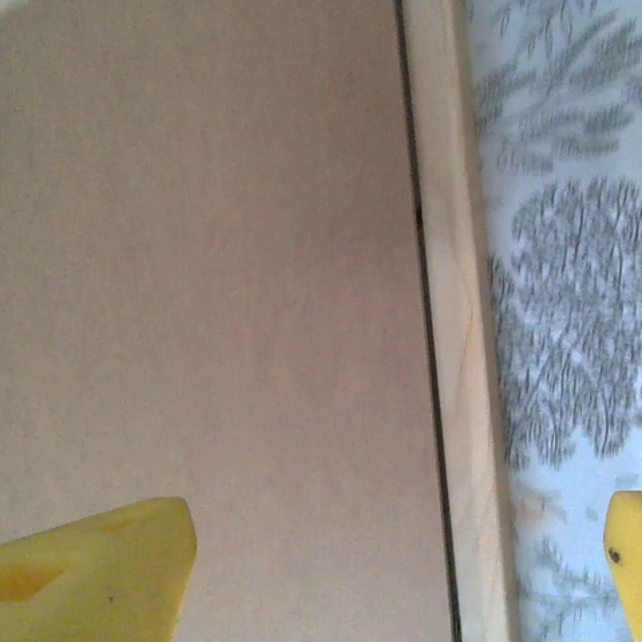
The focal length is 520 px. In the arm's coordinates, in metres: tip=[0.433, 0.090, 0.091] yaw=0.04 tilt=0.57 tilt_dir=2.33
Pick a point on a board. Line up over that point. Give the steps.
Board: pixel (187, 268)
Going straight down, the gripper lands at: (490, 429)
Gap right in the image ≈ -0.119 m
Gap up in the image ≈ 0.056 m
Image right, in the arm's axes = (cos(yaw), sin(yaw)) = (cos(0.04), sin(0.04)) = (0.999, 0.040)
Image up, in the arm's axes = (-sin(yaw), cos(yaw)) = (-0.040, 0.999)
Move = gap right × image right + gap up × image up = -0.119 × (0.999, 0.040) + 0.056 × (-0.040, 0.999) = (-0.121, 0.051) m
Target = tip + move = (0.433, 0.090) + (-0.121, 0.051) = (0.312, 0.141) m
Length of the move = √((-0.121)² + 0.051²) = 0.131 m
Already lined up (within 0.02 m)? 0.131 ≥ 0.02, so no
